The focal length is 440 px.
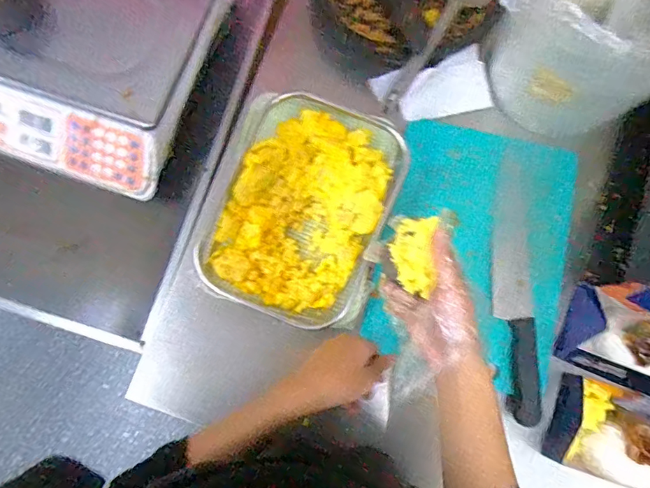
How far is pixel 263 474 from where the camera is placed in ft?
1.241

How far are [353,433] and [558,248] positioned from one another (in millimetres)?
380

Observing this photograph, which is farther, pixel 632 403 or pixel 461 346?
pixel 632 403

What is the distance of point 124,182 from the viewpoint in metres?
0.618

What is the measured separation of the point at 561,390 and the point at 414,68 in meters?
0.465

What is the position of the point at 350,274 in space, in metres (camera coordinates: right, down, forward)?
(0.033, 0.039, 0.572)

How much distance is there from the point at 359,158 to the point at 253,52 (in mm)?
267

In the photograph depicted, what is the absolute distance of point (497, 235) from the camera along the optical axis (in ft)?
1.992

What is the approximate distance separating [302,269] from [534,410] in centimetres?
34.4

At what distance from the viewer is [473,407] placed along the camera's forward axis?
0.386 metres

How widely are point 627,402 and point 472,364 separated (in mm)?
280

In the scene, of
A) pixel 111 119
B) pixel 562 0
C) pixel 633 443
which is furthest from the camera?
pixel 111 119

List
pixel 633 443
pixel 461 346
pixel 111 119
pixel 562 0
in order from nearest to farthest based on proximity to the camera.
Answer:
pixel 461 346, pixel 562 0, pixel 633 443, pixel 111 119

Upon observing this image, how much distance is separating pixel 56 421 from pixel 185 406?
0.534ft

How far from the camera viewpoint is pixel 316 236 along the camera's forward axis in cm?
61.3

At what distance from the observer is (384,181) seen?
0.608m

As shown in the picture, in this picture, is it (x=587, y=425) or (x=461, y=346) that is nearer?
(x=461, y=346)

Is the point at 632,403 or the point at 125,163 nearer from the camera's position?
the point at 632,403

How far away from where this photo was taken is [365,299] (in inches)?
23.07

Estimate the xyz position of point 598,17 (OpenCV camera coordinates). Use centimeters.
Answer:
(27.6, -22.8, 44.3)

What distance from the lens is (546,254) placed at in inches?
23.31

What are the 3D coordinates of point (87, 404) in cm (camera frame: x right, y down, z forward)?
(-32.4, 21.8, 59.9)

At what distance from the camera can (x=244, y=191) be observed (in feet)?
1.941
